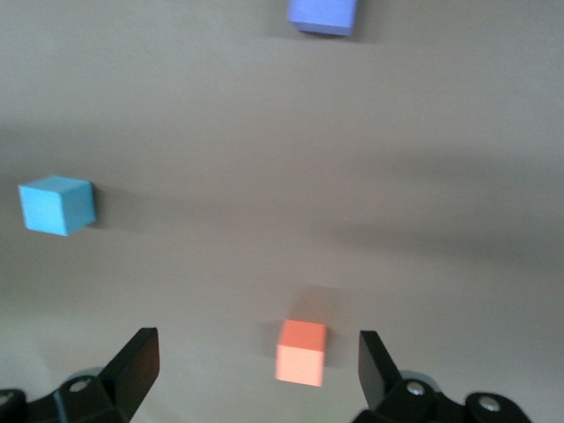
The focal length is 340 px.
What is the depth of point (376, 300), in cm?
48.8
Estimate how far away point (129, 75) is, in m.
0.429
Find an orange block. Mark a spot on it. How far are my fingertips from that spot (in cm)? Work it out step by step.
Where the fingertips would meet: pixel (261, 337), depth ≈ 16.4 cm
Orange block: pixel (300, 350), depth ≈ 46.8 cm
Forward = object depth - fingertip depth = 46.8 - 16.4 = 30.4 cm
Right of the fingertips ≈ 3.4 cm
Down from the fingertips ≈ 13.0 cm
Straight-line distance = √(forward² + right² + down²) = √(30.4² + 3.4² + 13.0²) = 33.2 cm
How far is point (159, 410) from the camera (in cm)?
64.4
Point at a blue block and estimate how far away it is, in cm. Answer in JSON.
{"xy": [57, 203], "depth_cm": 44.7}
